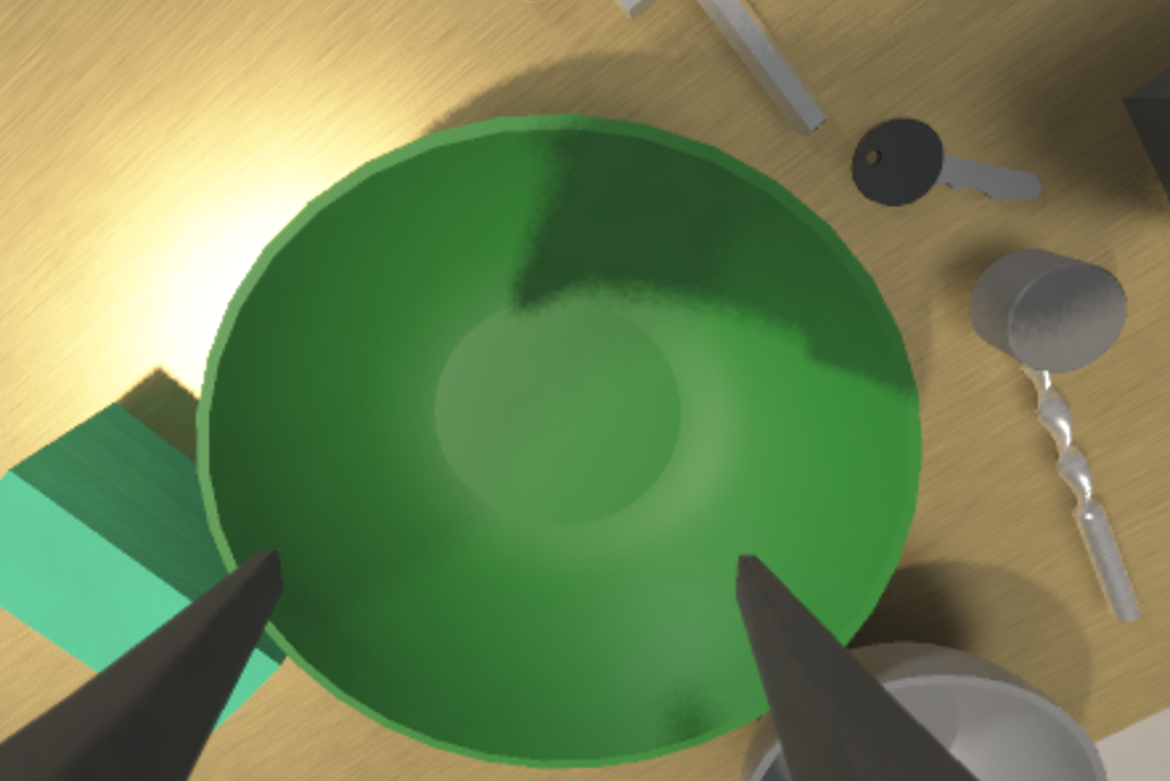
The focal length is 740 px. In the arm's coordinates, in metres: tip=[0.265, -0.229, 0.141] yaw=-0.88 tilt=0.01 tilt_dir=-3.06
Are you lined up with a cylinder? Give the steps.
Cylinder: at (1049, 311)
Where the gripper would land: (532, 385)
Error right in the image: about 0.138 m
Error up in the image: about 0.029 m
Image right, in the arm's axes = (cos(yaw), sin(yaw)) = (cos(-0.88), sin(-0.88)) = (0.637, -0.771)
Image up, in the arm's axes = (-sin(yaw), cos(yaw)) = (0.771, 0.637)
Move = error right * image right + error up * image up = 0.138 * (0.637, -0.771) + 0.029 * (0.771, 0.637) = (0.110, -0.088) m
Goal = tip + move = (0.265, -0.229) + (0.110, -0.088) = (0.375, -0.317) m
Distance to move = sqrt(0.110^2 + (-0.088)^2) = 0.141 m
Lined up (within 0.02 m)? 0.141 >= 0.02, so no
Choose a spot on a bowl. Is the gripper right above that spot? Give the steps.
Bowl: at (557, 435)
Where the gripper would land: (532, 385)
Error right in the image: about 0.007 m
Error up in the image: about -0.016 m
Image right, in the arm's axes = (cos(yaw), sin(yaw)) = (cos(-0.88), sin(-0.88)) = (0.637, -0.771)
Image up, in the arm's axes = (-sin(yaw), cos(yaw)) = (0.771, 0.637)
Move = error right * image right + error up * image up = 0.007 * (0.637, -0.771) + (-0.016) * (0.771, 0.637) = (-0.008, -0.016) m
Goal = tip + move = (0.265, -0.229) + (-0.008, -0.016) = (0.257, -0.245) m
Distance to move = sqrt((-0.008)^2 + (-0.016)^2) = 0.018 m
Lined up (within 0.02 m)? 0.018 < 0.02, so yes
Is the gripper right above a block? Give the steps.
Block: at (99, 544)
Where the gripper would land: (532, 385)
Error right in the image: about -0.114 m
Error up in the image: about -0.029 m
Image right, in the arm's axes = (cos(yaw), sin(yaw)) = (cos(-0.88), sin(-0.88)) = (0.637, -0.771)
Image up, in the arm's axes = (-sin(yaw), cos(yaw)) = (0.771, 0.637)
Move = error right * image right + error up * image up = -0.114 * (0.637, -0.771) + (-0.029) * (0.771, 0.637) = (-0.095, 0.069) m
Goal = tip + move = (0.265, -0.229) + (-0.095, 0.069) = (0.170, -0.160) m
Distance to move = sqrt((-0.095)^2 + 0.069^2) = 0.117 m
Lined up (within 0.02 m)? 0.117 >= 0.02, so no
